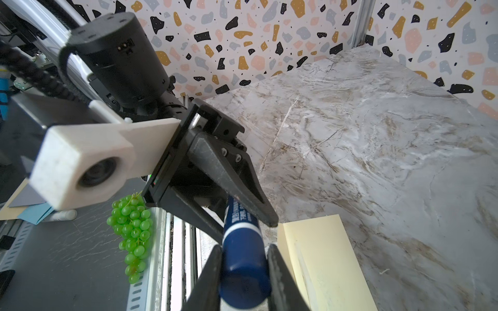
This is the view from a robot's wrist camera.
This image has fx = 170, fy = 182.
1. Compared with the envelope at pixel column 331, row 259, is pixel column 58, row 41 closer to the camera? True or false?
true
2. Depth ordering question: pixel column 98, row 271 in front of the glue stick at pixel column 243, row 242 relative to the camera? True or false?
false
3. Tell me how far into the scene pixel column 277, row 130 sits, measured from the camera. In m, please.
0.508 meters.
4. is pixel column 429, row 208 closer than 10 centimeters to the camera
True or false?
false
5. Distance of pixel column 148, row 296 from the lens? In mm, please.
331 millimeters or so.
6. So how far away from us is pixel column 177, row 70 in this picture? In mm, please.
Pixel column 177, row 70 sits about 653 millimeters away.
